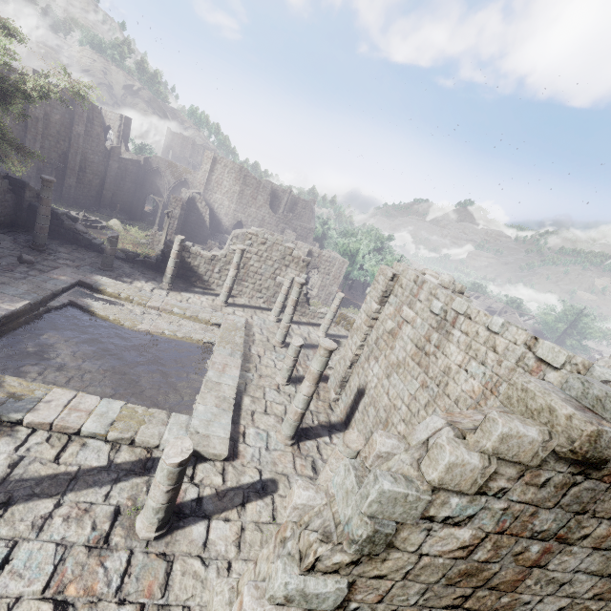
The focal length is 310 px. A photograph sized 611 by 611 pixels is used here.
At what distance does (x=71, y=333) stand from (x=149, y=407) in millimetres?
4872

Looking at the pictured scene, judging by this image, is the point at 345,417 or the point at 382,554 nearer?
the point at 382,554

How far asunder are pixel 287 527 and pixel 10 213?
76.9 ft

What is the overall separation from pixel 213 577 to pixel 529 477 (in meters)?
6.66

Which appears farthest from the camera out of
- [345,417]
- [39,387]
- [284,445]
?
[345,417]

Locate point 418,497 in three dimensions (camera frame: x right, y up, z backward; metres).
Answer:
(0.98, -1.66, -2.63)

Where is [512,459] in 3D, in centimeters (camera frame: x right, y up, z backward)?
(178, -133, -263)

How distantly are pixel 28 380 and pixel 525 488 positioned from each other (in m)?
12.2

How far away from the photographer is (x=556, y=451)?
2635 mm

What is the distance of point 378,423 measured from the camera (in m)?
10.7

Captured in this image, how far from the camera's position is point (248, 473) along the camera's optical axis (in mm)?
8906

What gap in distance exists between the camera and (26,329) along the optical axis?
36.3ft

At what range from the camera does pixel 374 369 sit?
1197 centimetres

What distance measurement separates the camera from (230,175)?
157 ft

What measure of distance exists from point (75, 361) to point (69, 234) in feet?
41.7

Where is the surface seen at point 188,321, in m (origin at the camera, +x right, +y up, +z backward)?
(-6.22, -0.84, -16.25)

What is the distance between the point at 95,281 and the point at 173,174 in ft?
122

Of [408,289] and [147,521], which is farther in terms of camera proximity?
[408,289]

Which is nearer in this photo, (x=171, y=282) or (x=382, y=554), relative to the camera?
(x=382, y=554)

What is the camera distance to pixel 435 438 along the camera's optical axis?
295 centimetres

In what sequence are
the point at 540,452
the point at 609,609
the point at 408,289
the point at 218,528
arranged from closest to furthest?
1. the point at 540,452
2. the point at 609,609
3. the point at 218,528
4. the point at 408,289

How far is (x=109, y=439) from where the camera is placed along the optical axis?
26.3 feet

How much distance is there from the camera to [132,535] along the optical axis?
6430 mm
